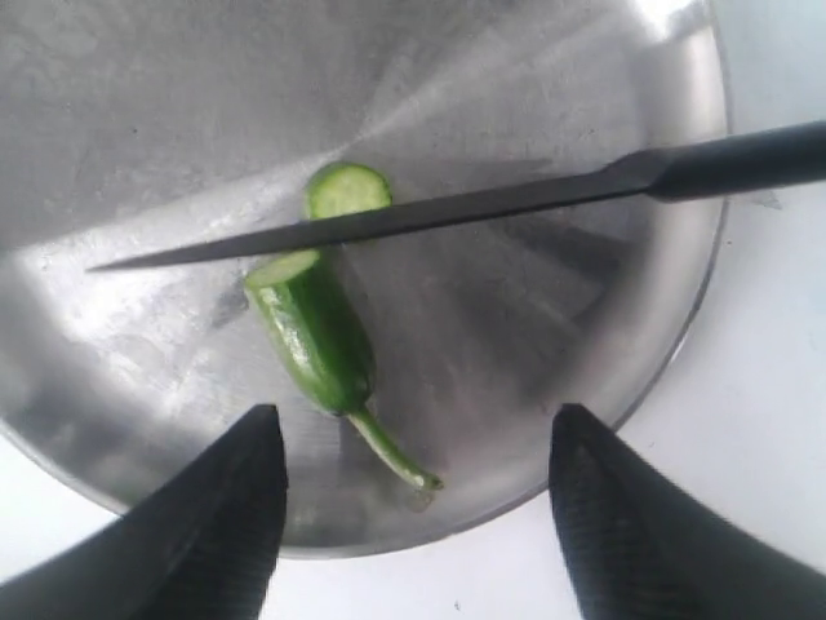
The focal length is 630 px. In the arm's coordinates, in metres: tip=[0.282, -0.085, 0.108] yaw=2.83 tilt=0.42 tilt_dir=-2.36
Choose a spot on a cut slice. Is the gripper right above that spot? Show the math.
Cut slice: pixel (346, 190)
Spot straight below the gripper: (370, 392)
Error right in the picture ≈ -0.006 m
Error up in the picture ≈ 0.061 m
Picture right, in the arm's axes = (cos(yaw), sin(yaw)) = (cos(2.83), sin(2.83)) = (-0.952, 0.307)
Picture up, in the arm's axes = (-sin(yaw), cos(yaw)) = (-0.307, -0.952)
Move = error right · picture right + error up · picture up = -0.006 · (-0.952, 0.307) + 0.061 · (-0.307, -0.952) = (-0.013, -0.060) m
Goal = tip + move = (0.282, -0.085) + (-0.013, -0.060) = (0.269, -0.145) m
Distance to move = √((-0.013)² + (-0.060)²) = 0.061 m
Lined up (within 0.02 m)? 0.061 ≥ 0.02, so no
